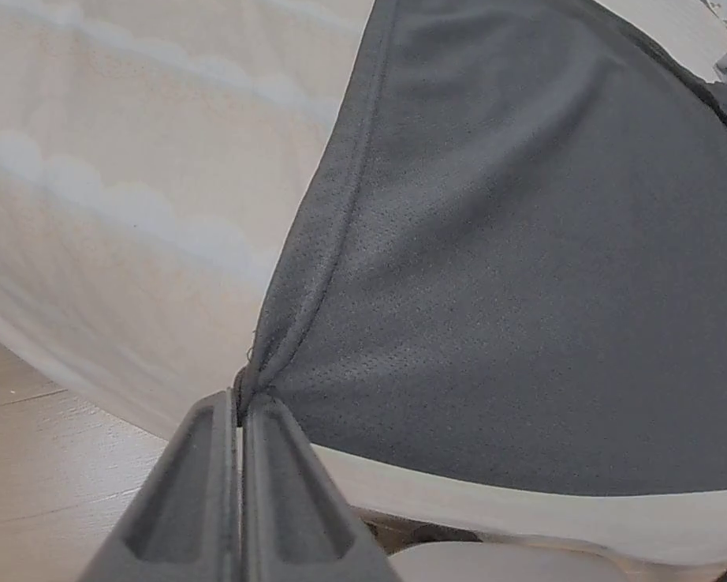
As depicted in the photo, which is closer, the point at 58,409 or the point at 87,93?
the point at 87,93

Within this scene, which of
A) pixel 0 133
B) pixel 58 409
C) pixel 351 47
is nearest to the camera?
pixel 0 133

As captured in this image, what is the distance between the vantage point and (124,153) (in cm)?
12.0

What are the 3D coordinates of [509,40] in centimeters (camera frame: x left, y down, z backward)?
(-10.8, -15.9, -24.7)

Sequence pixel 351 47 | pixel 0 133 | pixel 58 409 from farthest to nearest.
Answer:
pixel 58 409 → pixel 351 47 → pixel 0 133

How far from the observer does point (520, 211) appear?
0.18m

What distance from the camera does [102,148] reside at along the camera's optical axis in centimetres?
11.7

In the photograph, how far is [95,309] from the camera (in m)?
0.13

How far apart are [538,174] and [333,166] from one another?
105 millimetres

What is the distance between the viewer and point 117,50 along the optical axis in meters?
0.13

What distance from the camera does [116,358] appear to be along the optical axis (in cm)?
15.5

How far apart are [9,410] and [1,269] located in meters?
0.40

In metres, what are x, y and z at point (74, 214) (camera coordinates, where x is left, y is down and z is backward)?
(0.096, -0.023, -0.113)

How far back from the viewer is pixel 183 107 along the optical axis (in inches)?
5.33

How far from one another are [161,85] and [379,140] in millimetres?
94

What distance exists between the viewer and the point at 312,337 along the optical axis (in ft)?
0.42

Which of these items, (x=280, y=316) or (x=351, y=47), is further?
(x=351, y=47)

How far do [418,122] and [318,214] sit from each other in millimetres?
76

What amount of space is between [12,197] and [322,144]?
123 millimetres

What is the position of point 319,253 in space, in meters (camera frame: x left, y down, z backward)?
(0.014, -0.012, -0.134)

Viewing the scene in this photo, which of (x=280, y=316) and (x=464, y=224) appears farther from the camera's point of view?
(x=464, y=224)

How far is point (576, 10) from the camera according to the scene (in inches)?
12.85

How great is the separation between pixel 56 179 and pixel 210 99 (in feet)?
0.23
